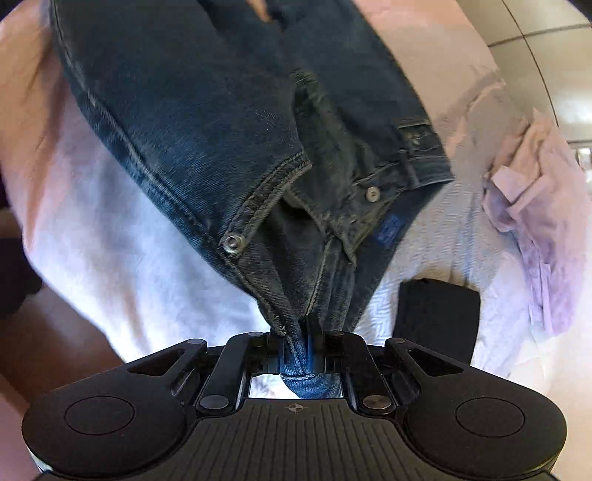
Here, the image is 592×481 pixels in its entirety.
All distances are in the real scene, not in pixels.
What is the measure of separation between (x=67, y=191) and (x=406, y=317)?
16.90 inches

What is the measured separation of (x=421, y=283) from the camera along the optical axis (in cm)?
35.6

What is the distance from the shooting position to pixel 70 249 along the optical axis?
20.0cm

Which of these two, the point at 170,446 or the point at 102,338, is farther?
the point at 102,338

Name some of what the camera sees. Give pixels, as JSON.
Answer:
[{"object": "dull metal rivet", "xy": [234, 243]}]

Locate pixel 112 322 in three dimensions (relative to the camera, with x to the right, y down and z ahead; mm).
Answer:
(-180, 62, 217)

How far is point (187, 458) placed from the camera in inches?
1.51

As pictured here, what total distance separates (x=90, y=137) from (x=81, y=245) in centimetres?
11.0

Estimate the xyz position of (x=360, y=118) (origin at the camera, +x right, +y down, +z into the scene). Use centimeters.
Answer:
(6.7, -15.2, 27.0)

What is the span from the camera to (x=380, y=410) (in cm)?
5.5

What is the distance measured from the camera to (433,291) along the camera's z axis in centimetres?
36.1

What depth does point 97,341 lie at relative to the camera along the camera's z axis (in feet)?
0.689

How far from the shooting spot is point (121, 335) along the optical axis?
0.721 ft

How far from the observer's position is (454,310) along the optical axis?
38.4cm

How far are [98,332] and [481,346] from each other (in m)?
0.682

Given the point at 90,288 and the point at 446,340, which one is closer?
the point at 90,288

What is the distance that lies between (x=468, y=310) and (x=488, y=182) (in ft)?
1.012
